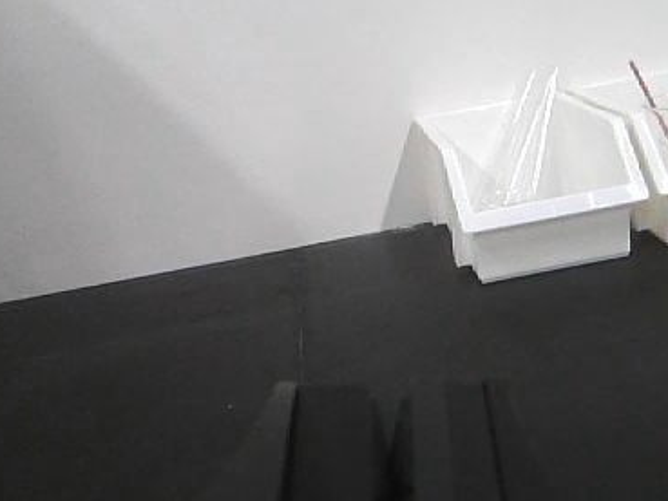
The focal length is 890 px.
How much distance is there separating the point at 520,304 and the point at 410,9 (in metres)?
0.349

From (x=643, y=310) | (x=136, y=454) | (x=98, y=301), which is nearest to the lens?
(x=136, y=454)

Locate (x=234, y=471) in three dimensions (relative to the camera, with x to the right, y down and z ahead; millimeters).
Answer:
(-11, 24, 98)

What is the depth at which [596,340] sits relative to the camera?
60.5 centimetres

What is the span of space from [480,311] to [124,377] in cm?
27.8

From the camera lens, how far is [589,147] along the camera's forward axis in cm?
79.1

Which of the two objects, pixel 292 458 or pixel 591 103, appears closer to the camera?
pixel 292 458

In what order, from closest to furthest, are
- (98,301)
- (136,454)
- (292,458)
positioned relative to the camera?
(292,458) < (136,454) < (98,301)

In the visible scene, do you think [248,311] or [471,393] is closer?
[471,393]

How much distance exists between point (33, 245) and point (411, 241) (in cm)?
38.3

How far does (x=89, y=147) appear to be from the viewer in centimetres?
90.5

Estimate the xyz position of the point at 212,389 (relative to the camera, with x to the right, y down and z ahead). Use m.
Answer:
(-0.086, 0.099, 0.651)

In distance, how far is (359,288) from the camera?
78.7cm

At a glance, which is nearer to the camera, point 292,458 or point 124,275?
point 292,458

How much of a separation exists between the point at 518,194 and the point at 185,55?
358 mm

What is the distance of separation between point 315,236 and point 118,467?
419 mm

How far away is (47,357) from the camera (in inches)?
30.39

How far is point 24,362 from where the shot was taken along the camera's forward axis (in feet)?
2.531

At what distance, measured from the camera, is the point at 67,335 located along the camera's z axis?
2.663 feet

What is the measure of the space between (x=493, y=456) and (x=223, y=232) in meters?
0.853

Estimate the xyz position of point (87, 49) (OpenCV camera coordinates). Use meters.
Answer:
(-0.237, -0.195, 0.878)

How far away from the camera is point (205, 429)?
0.594 meters

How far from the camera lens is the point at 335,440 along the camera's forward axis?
0.339ft
